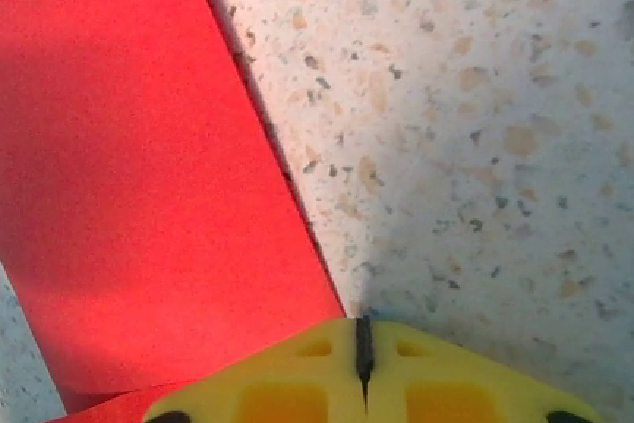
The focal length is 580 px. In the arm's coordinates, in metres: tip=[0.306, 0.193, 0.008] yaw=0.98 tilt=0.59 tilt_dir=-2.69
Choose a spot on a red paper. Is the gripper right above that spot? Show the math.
Red paper: at (66, 50)
Spot straight below the gripper: (372, 346)
Error right in the picture ≈ -0.072 m
Error up in the picture ≈ 0.048 m
Picture right, in the arm's axes = (cos(yaw), sin(yaw)) = (cos(0.98), sin(0.98)) = (0.557, 0.830)
Picture up, in the arm's axes = (-sin(yaw), cos(yaw)) = (-0.830, 0.557)
Move = error right × picture right + error up × picture up = -0.072 × (0.557, 0.830) + 0.048 × (-0.830, 0.557) = (-0.080, -0.033) m
Target = tip + move = (0.306, 0.193) + (-0.080, -0.033) = (0.226, 0.160) m
Length of the move = √((-0.080)² + (-0.033)²) = 0.087 m
Lined up (within 0.02 m)? 0.087 ≥ 0.02, so no
